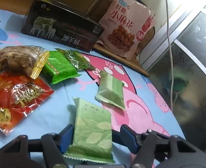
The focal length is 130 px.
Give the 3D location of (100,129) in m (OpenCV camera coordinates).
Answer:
(-0.003, 0.052, 0.150)

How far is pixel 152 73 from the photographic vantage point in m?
0.723

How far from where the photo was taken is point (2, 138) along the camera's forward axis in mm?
92

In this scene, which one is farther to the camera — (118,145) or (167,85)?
(167,85)

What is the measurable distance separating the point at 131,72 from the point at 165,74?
0.303m

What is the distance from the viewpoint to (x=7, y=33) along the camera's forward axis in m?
0.207

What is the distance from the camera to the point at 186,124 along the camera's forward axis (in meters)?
0.543

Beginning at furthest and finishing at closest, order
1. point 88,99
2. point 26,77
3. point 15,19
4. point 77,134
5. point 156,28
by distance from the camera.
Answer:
point 156,28
point 15,19
point 88,99
point 26,77
point 77,134

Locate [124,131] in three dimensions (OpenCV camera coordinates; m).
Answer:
(0.023, 0.050, 0.134)

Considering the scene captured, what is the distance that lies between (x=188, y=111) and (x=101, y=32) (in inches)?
21.23

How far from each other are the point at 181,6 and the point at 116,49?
49.9 centimetres

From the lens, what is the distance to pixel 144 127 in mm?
261

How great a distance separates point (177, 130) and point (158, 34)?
0.510m

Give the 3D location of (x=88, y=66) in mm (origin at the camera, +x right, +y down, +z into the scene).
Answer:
(-32, -40, 296)

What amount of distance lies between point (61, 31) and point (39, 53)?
144mm

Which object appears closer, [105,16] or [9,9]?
[9,9]

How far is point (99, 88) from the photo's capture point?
0.250 m

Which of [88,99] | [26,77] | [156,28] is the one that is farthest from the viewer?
[156,28]

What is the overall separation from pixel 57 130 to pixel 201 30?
755 millimetres

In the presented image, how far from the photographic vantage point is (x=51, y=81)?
0.177m

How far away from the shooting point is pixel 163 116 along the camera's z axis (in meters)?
0.374

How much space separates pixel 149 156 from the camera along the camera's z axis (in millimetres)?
66

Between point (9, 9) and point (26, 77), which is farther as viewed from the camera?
point (9, 9)
